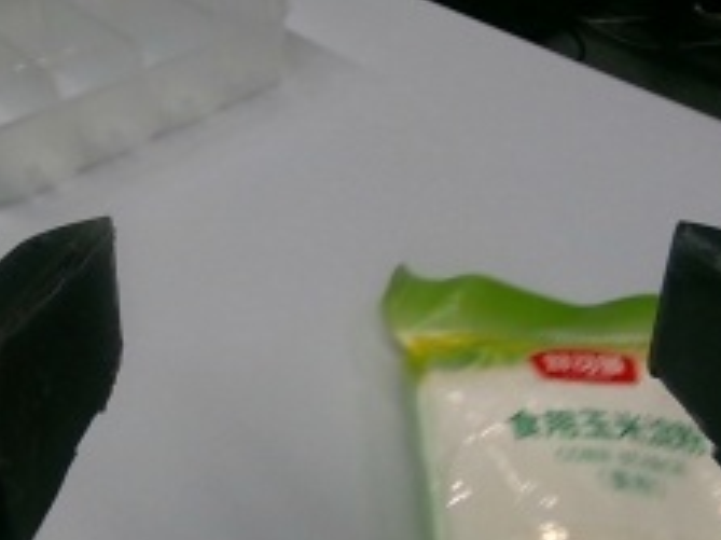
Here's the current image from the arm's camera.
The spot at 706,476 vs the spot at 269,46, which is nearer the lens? the spot at 706,476
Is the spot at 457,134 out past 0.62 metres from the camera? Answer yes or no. no
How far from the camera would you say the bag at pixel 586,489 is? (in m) 0.231 metres
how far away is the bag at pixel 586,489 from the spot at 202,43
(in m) 0.305 metres
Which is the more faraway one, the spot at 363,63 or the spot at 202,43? the spot at 363,63
